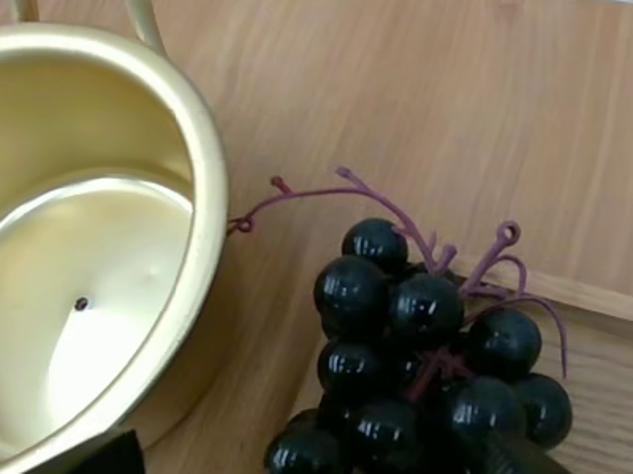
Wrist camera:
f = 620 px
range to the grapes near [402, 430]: 14.3 centimeters
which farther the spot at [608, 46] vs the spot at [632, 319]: The spot at [608, 46]
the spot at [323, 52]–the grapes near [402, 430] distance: 19.5 centimeters
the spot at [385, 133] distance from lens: 25.9 centimeters
